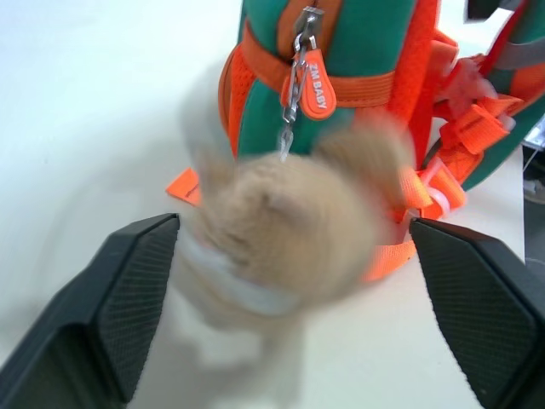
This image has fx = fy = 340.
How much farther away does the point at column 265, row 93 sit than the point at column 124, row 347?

That's about 8.1 cm.

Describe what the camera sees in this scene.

A green bag with orange-red trim and straps stands on a white surface. A blurry, furry tan and white plush charm hangs from its zipper by a metal chain. Two dark gripper fingers reach in from the left and right edges, on either side of the charm.

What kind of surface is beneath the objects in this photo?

A plain white surface

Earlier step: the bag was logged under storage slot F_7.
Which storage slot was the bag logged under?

F_7

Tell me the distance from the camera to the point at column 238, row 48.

The point at column 238, row 48 sits about 15.6 cm away.

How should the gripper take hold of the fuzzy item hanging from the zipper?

Close the jaws gently around its soft body and avoid yanking on the chain it hangs from.

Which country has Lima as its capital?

Peru

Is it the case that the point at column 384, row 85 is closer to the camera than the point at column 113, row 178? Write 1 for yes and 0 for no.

1

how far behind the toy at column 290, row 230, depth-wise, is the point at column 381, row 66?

3.4 cm more distance.

